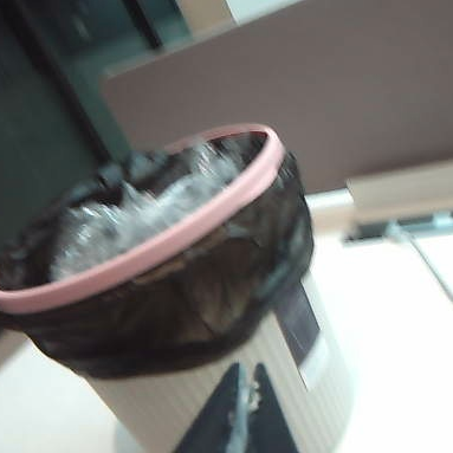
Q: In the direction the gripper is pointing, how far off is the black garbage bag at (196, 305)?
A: 0.188 m
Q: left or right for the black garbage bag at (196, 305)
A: left
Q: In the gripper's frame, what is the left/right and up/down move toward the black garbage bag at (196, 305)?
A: left: 0.058 m and down: 0.178 m
